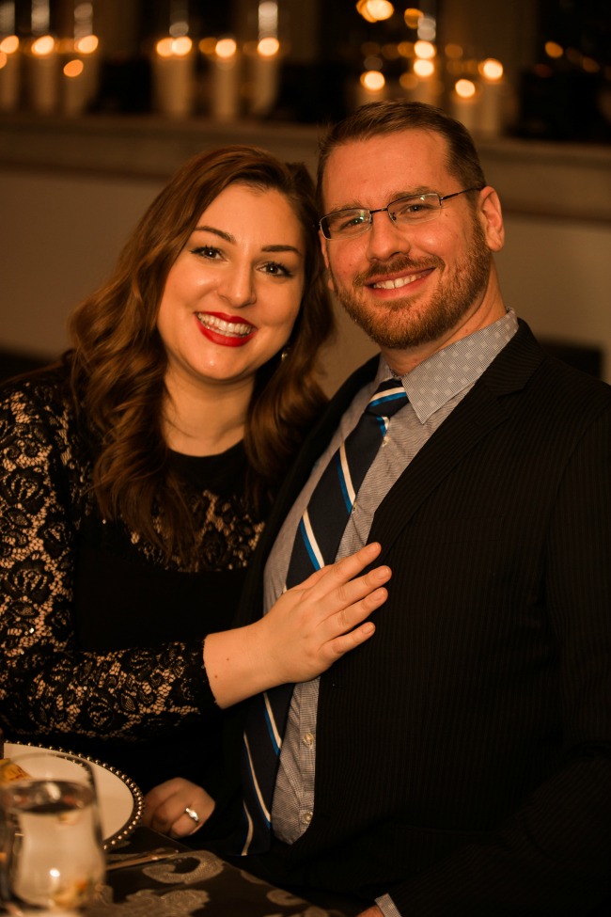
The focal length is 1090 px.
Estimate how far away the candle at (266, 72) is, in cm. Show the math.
Opposite edges: (265, 37), (262, 117)
Actual span ≈ 28.9 cm
Apparent span = sqrt((265 - 262)^2 + (117 - 37)^2) = 80 px
Distance = focal length * actual span / apparent span = 1090 * 28.9 / 80 = 393.8 cm
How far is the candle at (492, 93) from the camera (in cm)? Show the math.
Opposite edges: (491, 58), (490, 138)
Actual span ≈ 24.7 cm
Apparent span = sqrt((491 - 490)^2 + (138 - 58)^2) = 80 px
Distance = focal length * actual span / apparent span = 1090 * 24.7 / 80 = 336.5 cm
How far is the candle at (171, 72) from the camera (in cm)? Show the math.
Opposite edges: (173, 37), (173, 119)
Actual span ≈ 31.5 cm
Apparent span = 119 - 37 = 82 px
Distance = focal length * actual span / apparent span = 1090 * 31.5 / 82 = 418.7 cm
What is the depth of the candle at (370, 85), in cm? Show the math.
Opposite edges: (371, 69), (370, 103)
Actual span ≈ 10.8 cm
Apparent span = sqrt((371 - 370)^2 + (103 - 69)^2) = 34 px
Distance = focal length * actual span / apparent span = 1090 * 10.8 / 34 = 346.2 cm
